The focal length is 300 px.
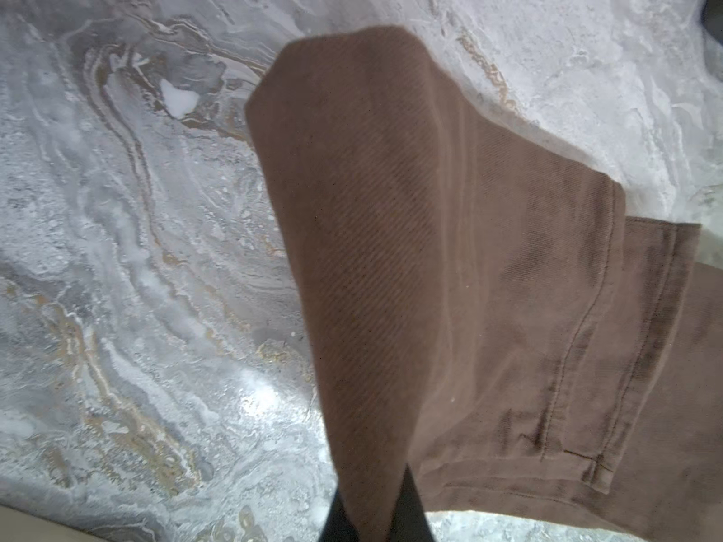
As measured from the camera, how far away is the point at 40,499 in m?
0.21

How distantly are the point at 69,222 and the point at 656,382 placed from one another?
437 mm

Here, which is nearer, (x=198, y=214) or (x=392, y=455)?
(x=392, y=455)

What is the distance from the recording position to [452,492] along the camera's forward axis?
24.1cm

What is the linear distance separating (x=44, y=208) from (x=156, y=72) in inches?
3.95

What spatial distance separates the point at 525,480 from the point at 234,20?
1.250 ft

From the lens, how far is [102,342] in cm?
20.2

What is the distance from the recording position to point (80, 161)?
0.619ft

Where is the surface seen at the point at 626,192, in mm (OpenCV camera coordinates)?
(217, -60, 241)

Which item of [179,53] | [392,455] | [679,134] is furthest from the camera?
[679,134]

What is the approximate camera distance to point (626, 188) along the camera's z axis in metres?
0.24

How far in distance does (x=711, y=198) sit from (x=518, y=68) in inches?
8.29

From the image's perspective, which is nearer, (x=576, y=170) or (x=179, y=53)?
(x=179, y=53)

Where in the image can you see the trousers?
[419,234]

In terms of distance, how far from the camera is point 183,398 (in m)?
0.21

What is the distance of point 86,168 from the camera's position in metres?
0.19

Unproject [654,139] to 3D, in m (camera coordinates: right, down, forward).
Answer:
(0.239, -0.100, 0.240)

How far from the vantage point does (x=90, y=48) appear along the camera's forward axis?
0.600 ft
